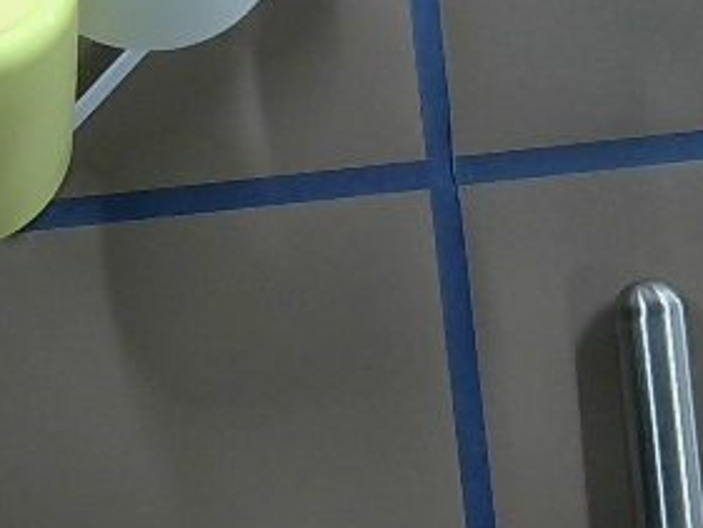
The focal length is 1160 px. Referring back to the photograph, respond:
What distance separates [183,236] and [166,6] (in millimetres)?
117

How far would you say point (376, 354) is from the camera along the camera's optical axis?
0.388 meters

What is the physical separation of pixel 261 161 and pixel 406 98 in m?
0.053

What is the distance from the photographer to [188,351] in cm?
39.0

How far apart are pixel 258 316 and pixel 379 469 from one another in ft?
0.211

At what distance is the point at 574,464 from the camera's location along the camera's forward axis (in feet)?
1.260

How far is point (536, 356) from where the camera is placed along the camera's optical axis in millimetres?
385

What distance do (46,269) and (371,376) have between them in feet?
0.376

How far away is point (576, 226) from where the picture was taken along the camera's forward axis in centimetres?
38.6

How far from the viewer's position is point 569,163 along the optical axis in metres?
0.387

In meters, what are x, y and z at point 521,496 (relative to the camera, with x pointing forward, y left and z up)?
(0.384, -0.056, -0.077)

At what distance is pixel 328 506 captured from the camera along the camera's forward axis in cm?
38.7

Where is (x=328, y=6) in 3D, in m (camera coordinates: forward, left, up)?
(0.391, 0.008, 0.087)

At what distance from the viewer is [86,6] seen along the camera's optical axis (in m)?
0.289

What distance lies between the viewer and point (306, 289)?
1.276 feet

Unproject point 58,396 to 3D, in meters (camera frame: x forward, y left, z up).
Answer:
(0.391, 0.097, -0.044)

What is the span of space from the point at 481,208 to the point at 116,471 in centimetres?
14.9

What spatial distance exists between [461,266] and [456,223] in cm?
1.4
